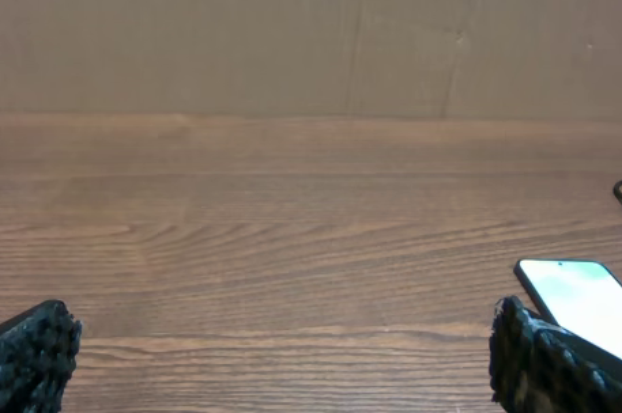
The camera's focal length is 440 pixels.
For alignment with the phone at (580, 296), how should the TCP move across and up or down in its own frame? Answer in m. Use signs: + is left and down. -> -0.224, 0.164
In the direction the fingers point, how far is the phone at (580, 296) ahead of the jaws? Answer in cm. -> 18.9
